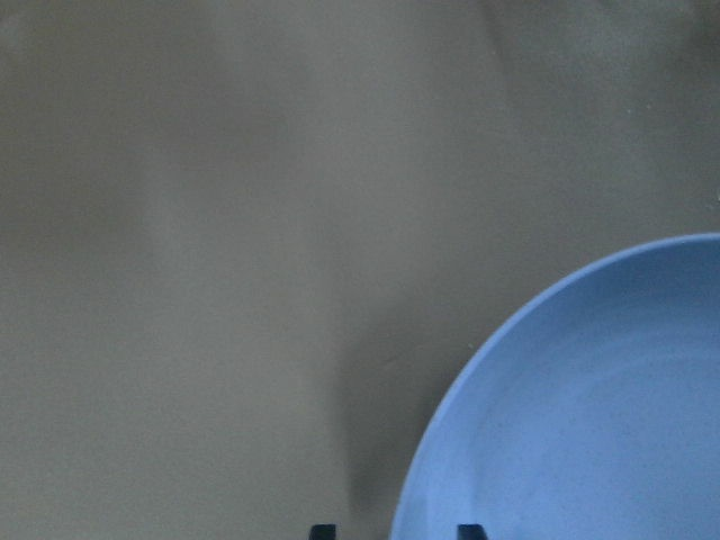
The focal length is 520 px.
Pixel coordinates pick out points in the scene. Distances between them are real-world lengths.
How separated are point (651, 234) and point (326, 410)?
0.14 m

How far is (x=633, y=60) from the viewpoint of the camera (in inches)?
8.17

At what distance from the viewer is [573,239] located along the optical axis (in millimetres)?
193

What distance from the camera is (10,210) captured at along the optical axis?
18.6 centimetres

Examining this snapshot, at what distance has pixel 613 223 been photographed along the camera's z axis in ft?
0.64

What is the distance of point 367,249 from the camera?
0.621ft

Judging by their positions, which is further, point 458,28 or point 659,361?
point 458,28

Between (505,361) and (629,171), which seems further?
(629,171)

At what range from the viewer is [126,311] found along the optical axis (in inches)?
7.16

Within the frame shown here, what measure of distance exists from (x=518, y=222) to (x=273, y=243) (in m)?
0.09

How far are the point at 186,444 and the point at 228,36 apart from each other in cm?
15.1

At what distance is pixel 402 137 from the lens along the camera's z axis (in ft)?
0.65

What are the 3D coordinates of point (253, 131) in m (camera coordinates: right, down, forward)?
(-0.040, -0.053, 0.195)

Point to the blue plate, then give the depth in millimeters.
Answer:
[585, 426], 178 millimeters

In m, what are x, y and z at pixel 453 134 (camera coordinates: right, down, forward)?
(0.035, -0.053, 0.199)

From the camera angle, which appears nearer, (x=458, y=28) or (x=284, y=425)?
(x=284, y=425)

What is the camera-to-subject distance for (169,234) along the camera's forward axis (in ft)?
0.61

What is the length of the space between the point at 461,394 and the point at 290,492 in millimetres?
66
